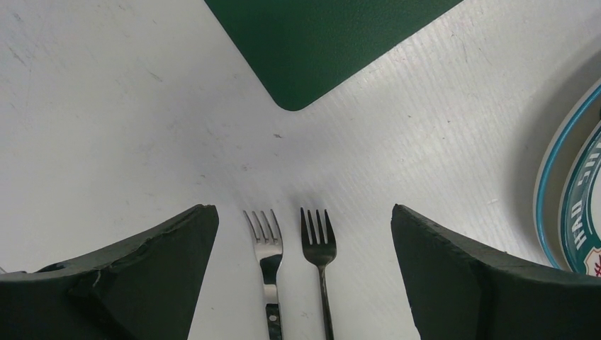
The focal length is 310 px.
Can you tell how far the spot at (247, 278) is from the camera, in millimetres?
264
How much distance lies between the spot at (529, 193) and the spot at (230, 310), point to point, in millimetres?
260
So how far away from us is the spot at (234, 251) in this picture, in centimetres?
25.4
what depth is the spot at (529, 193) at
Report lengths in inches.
8.6
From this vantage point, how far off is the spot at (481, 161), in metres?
0.211
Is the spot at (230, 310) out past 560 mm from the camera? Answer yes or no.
no
